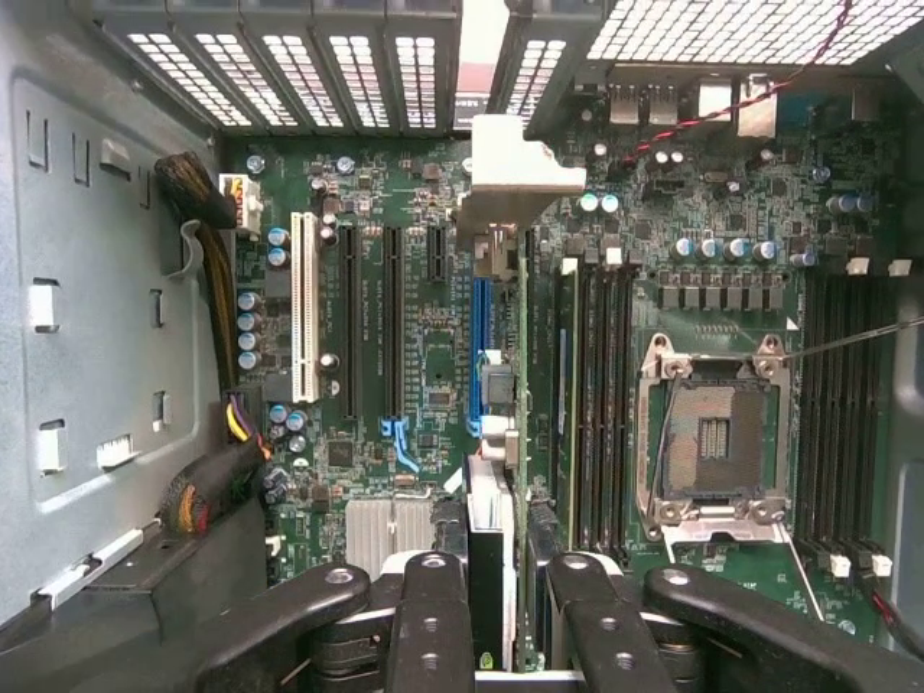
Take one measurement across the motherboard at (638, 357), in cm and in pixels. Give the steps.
True size ≈ 31.6 cm
Endpoints: (239, 337), (887, 370)
Size in the image = √((887 − 239)² + (370 − 337)²) = 649 px
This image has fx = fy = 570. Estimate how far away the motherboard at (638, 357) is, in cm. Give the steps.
Distance = focal length × true size / size in the image = 570 × 31.6 / 649 = 27.8 cm
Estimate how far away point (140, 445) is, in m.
0.198
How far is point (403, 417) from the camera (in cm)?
27.1
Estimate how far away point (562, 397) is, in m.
0.259
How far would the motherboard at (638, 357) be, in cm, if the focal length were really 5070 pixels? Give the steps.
Distance = focal length × true size / size in the image = 5070 × 31.6 / 649 = 246.9 cm
